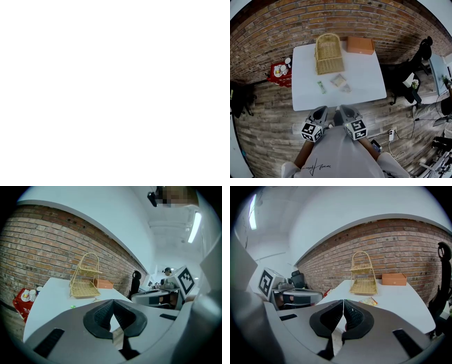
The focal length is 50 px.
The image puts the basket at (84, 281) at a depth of 52.2 cm.
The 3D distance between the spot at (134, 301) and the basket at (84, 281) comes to 53.1 cm.
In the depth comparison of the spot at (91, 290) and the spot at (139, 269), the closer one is the spot at (91, 290).
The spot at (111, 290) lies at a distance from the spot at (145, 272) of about 222.9 cm.
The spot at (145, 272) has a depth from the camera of 221.4 cm.
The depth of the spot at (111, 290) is 67.5 cm.
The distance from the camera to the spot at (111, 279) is 91.9 cm.
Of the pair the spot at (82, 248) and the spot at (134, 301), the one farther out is the spot at (82, 248).
